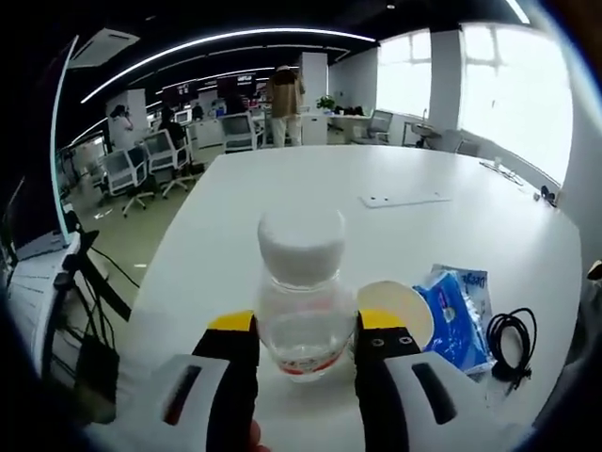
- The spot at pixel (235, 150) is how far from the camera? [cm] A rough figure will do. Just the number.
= 234
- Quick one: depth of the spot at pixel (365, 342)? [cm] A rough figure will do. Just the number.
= 7
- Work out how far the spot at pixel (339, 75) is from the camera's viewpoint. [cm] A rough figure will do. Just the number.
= 516
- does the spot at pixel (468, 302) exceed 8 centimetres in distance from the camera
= yes
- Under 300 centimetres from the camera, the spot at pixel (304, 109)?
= no
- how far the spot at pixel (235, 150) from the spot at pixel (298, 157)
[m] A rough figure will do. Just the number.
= 1.97
